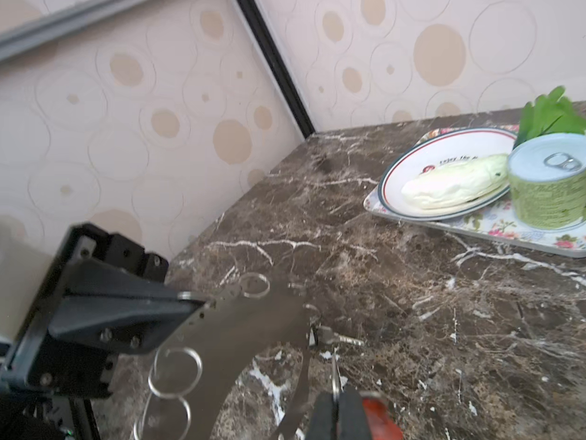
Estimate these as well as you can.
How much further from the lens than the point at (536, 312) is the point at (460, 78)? 32.6 centimeters.
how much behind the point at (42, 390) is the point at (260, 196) 54.9 centimeters.
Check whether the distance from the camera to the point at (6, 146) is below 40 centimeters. No.
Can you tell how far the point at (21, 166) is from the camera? 63.2 centimeters.
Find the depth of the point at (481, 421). 20.9 centimeters.
